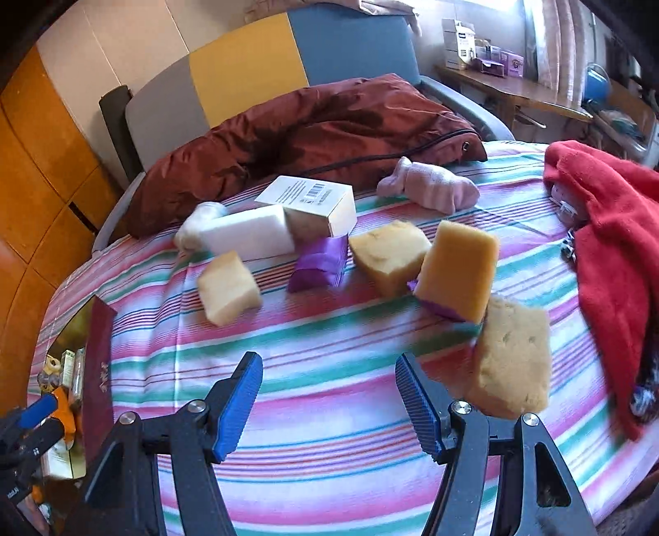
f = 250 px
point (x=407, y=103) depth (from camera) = 0.27 m
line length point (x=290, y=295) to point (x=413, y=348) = 0.12 m
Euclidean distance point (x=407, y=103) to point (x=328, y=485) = 0.43 m
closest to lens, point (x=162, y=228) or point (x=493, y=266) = Point (x=493, y=266)
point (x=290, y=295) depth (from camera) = 0.24 m
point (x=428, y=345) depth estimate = 0.19 m
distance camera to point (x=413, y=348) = 0.19 m
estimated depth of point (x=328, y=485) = 0.14 m
